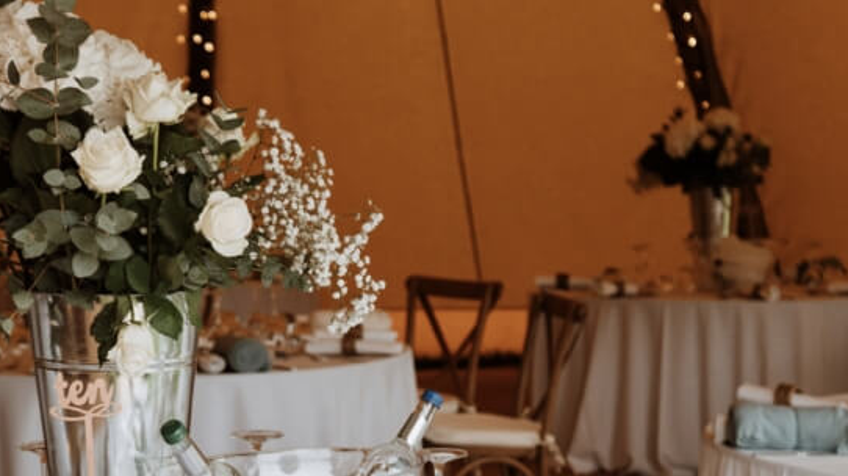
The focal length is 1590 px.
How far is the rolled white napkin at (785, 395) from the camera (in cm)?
415.6
